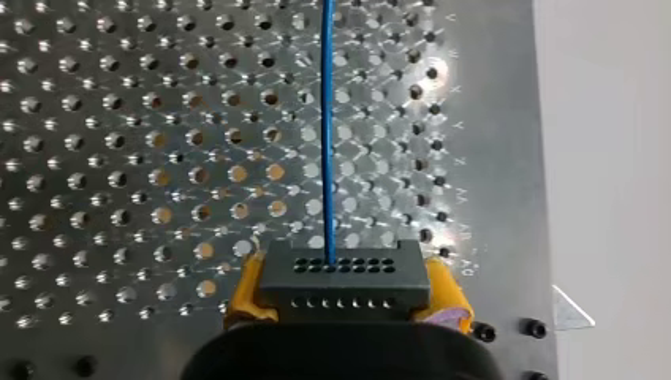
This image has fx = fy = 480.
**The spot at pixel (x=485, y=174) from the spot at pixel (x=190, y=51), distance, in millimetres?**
Roughly 173 millimetres in a straight line.

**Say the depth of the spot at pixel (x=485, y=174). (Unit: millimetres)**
About 268 millimetres.

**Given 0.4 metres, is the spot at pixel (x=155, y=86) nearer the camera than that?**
Yes.

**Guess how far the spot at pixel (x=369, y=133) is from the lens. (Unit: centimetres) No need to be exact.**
That's 26 centimetres.

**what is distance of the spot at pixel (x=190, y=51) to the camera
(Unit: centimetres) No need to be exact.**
Close to 25 centimetres.

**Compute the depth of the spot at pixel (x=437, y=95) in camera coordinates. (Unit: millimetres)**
It's 265 millimetres away.

